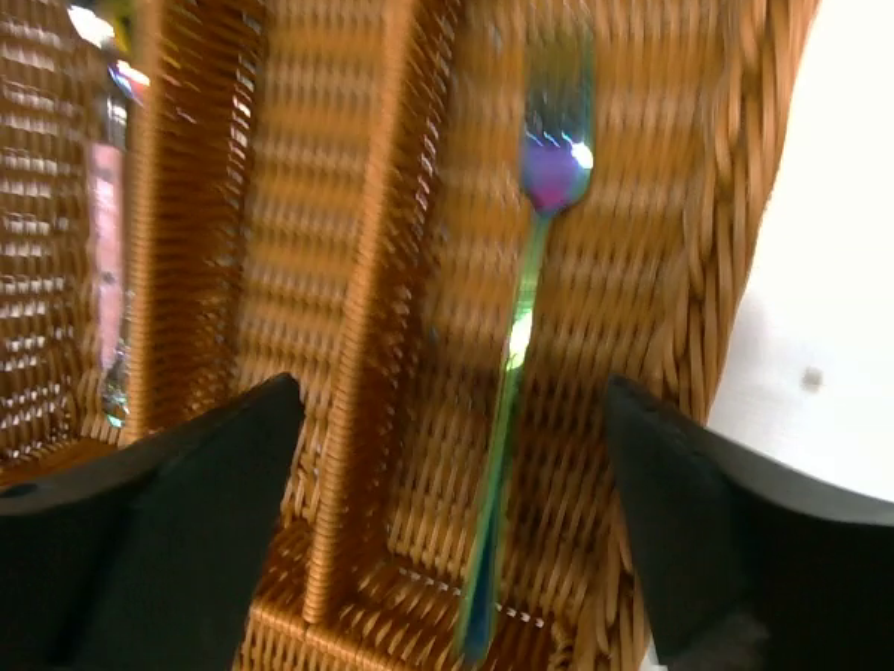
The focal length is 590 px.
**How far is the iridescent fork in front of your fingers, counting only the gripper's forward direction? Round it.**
About 9 cm

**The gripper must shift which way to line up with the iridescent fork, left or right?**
Right

